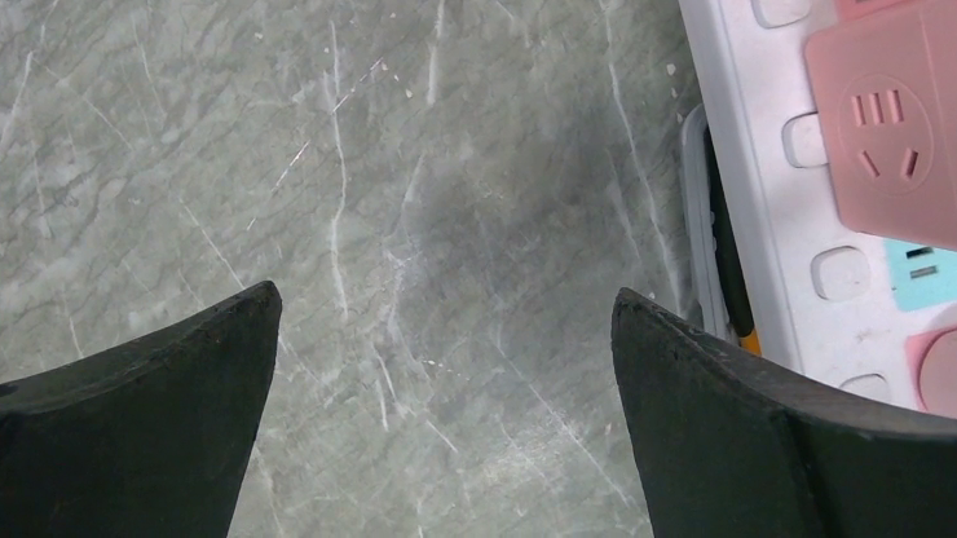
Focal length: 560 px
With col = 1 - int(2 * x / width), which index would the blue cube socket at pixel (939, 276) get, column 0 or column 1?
Column 0
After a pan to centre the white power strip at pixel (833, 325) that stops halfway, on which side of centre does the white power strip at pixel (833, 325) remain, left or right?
Right
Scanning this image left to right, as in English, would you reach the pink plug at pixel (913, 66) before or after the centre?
After
